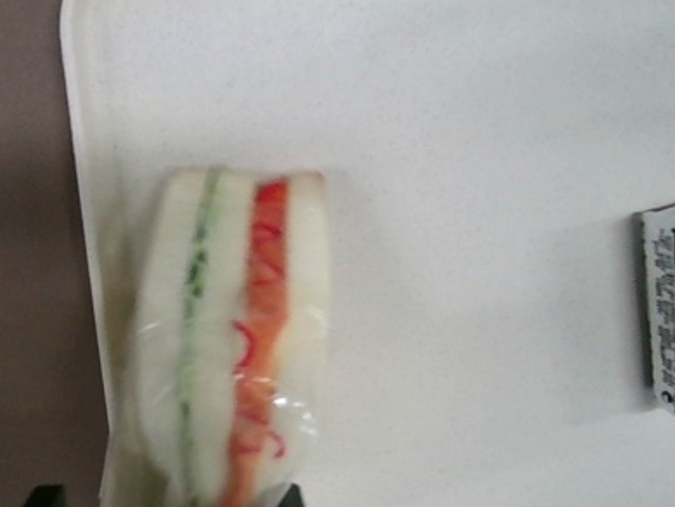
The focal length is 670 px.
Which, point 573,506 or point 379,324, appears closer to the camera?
point 379,324

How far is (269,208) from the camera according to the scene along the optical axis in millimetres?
174

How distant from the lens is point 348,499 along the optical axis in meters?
0.249

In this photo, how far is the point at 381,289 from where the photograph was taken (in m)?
0.232

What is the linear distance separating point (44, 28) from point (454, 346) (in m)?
0.171

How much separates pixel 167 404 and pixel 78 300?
0.286 feet

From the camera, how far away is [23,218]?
204 millimetres

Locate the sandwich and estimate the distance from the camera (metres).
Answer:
[227,405], 0.143 metres

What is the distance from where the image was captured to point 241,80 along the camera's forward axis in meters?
0.206

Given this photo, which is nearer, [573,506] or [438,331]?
[438,331]

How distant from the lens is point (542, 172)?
0.765 feet

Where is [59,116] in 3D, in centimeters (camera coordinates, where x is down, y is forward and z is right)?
(-4.2, 19.9, -8.6)

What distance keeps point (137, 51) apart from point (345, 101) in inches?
2.60

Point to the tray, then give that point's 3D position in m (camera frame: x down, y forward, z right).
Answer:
(478, 92), at (-0.052, 0.222, 0.045)

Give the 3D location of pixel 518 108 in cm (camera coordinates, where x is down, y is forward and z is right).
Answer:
(-4.7, 22.6, 5.8)

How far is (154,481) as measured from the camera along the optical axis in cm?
14.1

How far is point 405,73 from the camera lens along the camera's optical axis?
0.216m

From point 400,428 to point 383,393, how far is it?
0.051ft

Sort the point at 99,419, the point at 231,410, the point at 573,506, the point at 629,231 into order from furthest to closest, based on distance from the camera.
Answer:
1. the point at 573,506
2. the point at 629,231
3. the point at 99,419
4. the point at 231,410
